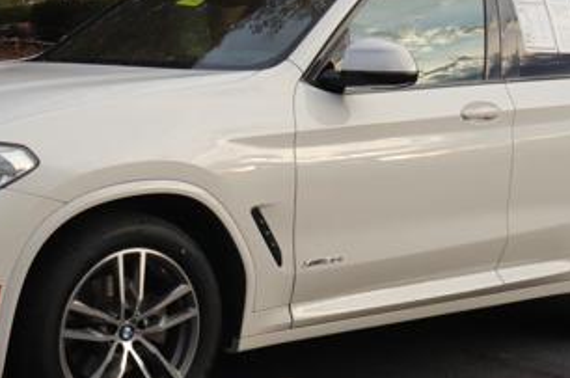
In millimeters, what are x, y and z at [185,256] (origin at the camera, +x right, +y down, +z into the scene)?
(-334, 225, 4792)

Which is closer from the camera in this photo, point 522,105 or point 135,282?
point 135,282

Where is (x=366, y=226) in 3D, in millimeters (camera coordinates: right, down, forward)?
(296, 136, 5262)

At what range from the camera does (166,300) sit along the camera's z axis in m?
4.79

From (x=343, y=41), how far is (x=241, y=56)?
1.27ft

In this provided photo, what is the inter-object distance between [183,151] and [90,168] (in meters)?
0.36

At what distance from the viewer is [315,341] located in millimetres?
6608

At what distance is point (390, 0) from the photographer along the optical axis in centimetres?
556

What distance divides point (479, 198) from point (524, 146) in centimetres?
33

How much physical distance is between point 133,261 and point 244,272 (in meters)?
0.45

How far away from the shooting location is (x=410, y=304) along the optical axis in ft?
18.0

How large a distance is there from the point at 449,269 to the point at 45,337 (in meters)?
1.80

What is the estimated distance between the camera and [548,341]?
6687 mm

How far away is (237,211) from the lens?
16.1ft

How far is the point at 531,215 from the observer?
19.4 feet

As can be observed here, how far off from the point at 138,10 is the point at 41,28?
18.0m

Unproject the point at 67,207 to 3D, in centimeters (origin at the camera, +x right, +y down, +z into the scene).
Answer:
(-69, 6, 449)

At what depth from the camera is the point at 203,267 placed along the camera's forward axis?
4.85 meters

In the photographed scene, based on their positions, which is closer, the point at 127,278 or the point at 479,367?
the point at 127,278

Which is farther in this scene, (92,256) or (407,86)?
(407,86)

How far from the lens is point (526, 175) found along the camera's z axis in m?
5.85
